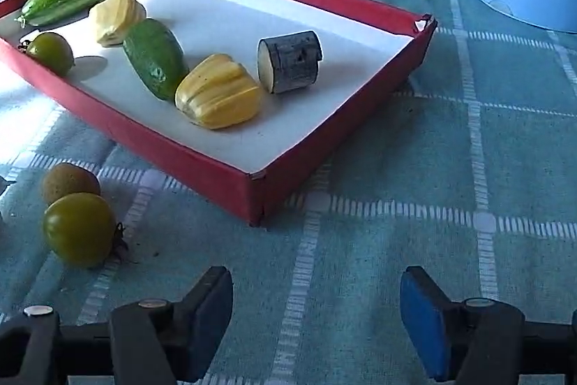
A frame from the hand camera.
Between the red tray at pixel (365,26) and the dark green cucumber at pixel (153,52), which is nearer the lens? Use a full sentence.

Of the dark green cucumber at pixel (153,52) and the red tray at pixel (365,26), the camera is closer to the dark green cucumber.

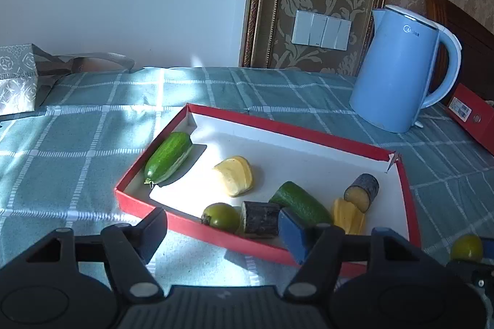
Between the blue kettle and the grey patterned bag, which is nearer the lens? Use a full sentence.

Of the grey patterned bag and the blue kettle, the camera is closer to the grey patterned bag.

